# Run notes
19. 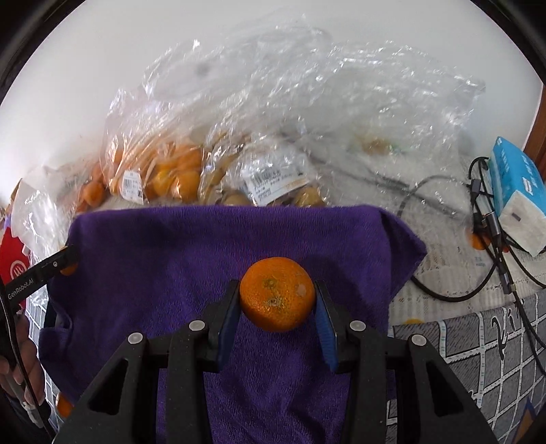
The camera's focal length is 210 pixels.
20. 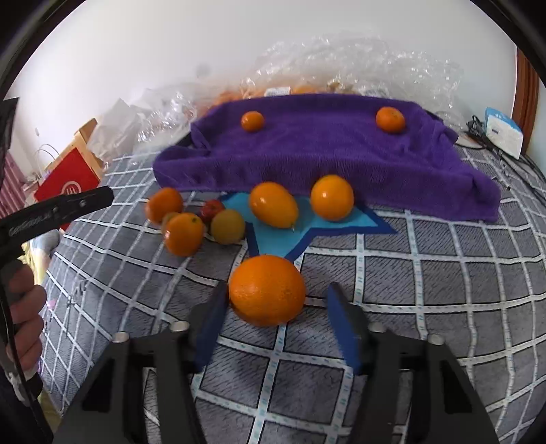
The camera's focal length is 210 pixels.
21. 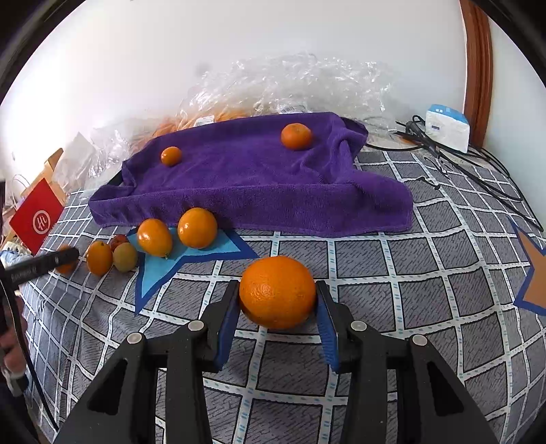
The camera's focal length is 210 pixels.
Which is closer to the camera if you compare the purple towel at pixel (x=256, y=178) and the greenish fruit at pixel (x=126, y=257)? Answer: The greenish fruit.
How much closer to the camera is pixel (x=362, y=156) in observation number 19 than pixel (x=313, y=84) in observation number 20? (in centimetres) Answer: 16.5 cm.
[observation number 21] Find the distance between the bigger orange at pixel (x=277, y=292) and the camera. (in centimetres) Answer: 9.4 cm.
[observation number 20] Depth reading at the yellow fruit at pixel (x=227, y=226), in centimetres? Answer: 15.1 cm.
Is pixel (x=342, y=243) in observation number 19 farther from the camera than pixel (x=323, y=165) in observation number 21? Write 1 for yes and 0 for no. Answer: 0
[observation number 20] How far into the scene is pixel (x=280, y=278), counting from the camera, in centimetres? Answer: 10.0 cm.
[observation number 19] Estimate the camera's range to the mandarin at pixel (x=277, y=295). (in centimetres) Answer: 9.4 cm.
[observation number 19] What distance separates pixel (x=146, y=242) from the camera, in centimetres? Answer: 17.0 cm.
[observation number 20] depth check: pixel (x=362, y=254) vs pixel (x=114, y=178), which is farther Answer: Pixel (x=114, y=178).
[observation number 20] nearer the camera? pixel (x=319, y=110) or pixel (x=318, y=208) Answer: Pixel (x=318, y=208).
